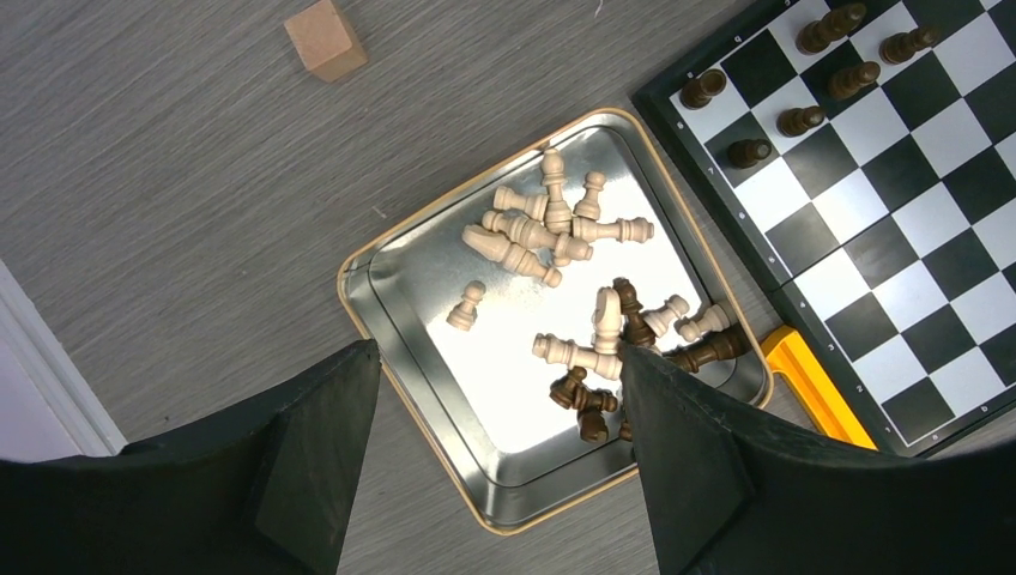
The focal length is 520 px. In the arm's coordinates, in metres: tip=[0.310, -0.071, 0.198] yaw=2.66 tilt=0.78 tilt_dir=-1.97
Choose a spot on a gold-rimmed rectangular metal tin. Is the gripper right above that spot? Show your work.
Gold-rimmed rectangular metal tin: at (409, 288)
Going straight down, the gripper lands at: (524, 291)
Offset right in the picture ≈ -0.074 m
Offset up in the picture ≈ 0.001 m
Picture right, in the arm's axes = (cos(yaw), sin(yaw)) = (cos(2.66), sin(2.66)) = (-0.886, 0.463)
Picture up, in the arm's axes = (-sin(yaw), cos(yaw)) = (-0.463, -0.886)
Move = offset right × picture right + offset up × picture up = -0.074 × (-0.886, 0.463) + 0.001 × (-0.463, -0.886) = (0.065, -0.035) m
New position = tip + move = (0.310, -0.071) + (0.065, -0.035) = (0.375, -0.106) m
Length of the move = √(0.065² + (-0.035)²) = 0.074 m
Lined up (within 0.02 m)? 0.074 ≥ 0.02, so no
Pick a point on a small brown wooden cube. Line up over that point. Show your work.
Small brown wooden cube: at (326, 38)
Going straight down, the gripper lands at: (524, 291)
Offset right in the picture ≈ -0.109 m
Offset up in the picture ≈ 0.145 m
Picture right, in the arm's axes = (cos(yaw), sin(yaw)) = (cos(2.66), sin(2.66)) = (-0.886, 0.463)
Picture up, in the arm's axes = (-sin(yaw), cos(yaw)) = (-0.463, -0.886)
Move = offset right × picture right + offset up × picture up = -0.109 × (-0.886, 0.463) + 0.145 × (-0.463, -0.886) = (0.029, -0.179) m
New position = tip + move = (0.310, -0.071) + (0.029, -0.179) = (0.339, -0.250) m
Length of the move = √(0.029² + (-0.179)²) = 0.181 m
Lined up to begin with (within 0.02 m)? 0.181 ≥ 0.02, so no
